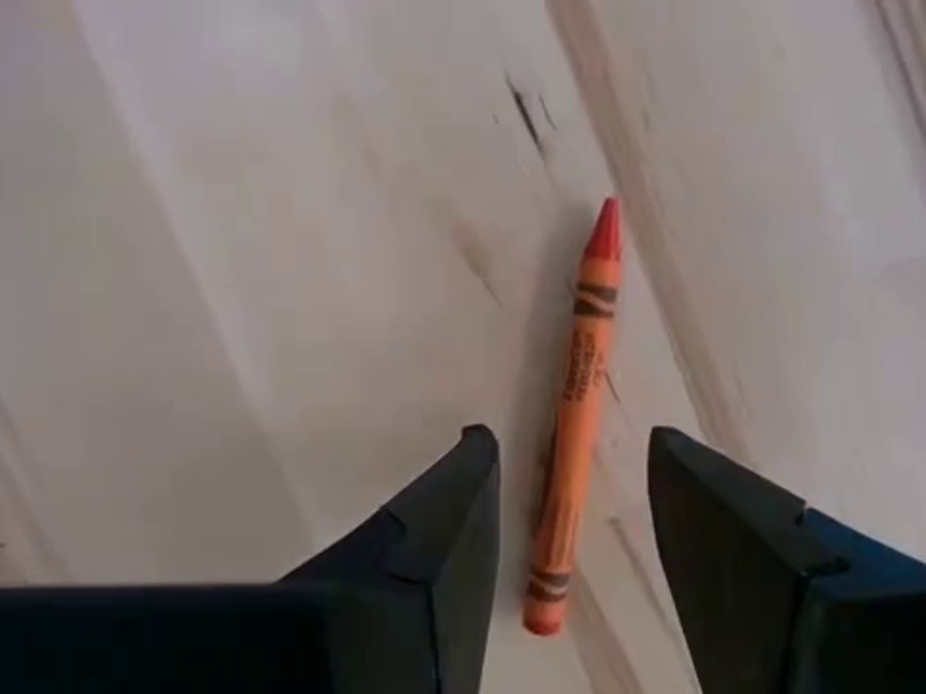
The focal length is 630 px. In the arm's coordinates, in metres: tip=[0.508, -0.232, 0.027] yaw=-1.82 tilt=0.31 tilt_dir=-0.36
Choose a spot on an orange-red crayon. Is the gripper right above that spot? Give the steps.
Orange-red crayon: at (575, 367)
Spot straight below the gripper: (574, 434)
Error right in the image ≈ 0.000 m
Error up in the image ≈ 0.013 m
Image right, in the arm's axes = (cos(yaw), sin(yaw)) = (cos(-1.82), sin(-1.82)) = (-0.247, -0.969)
Image up, in the arm's axes = (-sin(yaw), cos(yaw)) = (0.969, -0.247)
Move = error right × image right + error up × image up = 0.000 × (-0.247, -0.969) + 0.013 × (0.969, -0.247) = (0.013, -0.003) m
Target = tip + move = (0.508, -0.232) + (0.013, -0.003) = (0.521, -0.235) m
Length of the move = √(0.013² + (-0.003)²) = 0.013 m
Lined up (within 0.02 m)? 0.013 < 0.02, so yes
